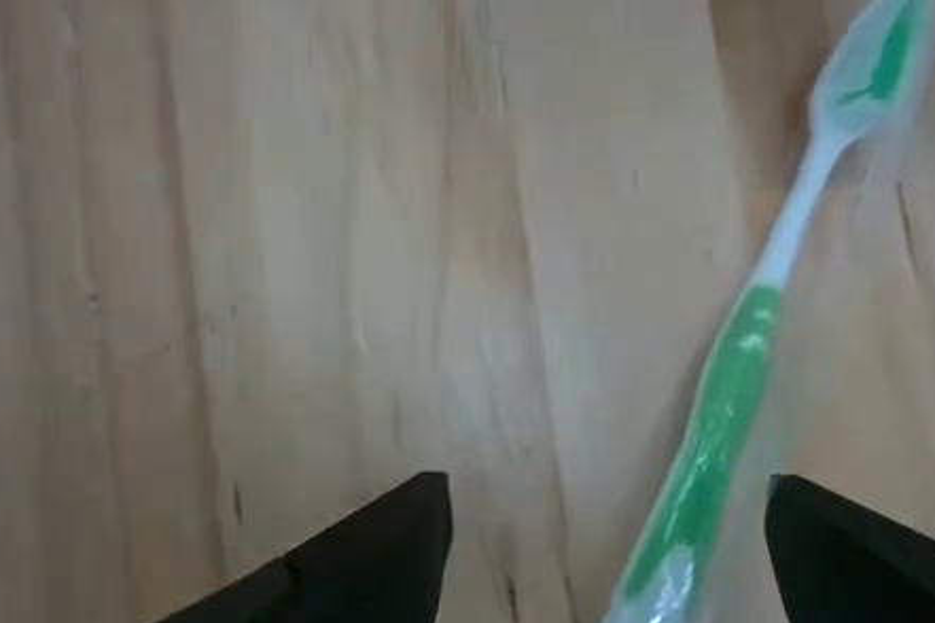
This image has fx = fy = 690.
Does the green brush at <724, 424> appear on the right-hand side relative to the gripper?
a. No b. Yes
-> b.
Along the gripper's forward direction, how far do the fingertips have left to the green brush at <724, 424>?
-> 1.5 centimetres
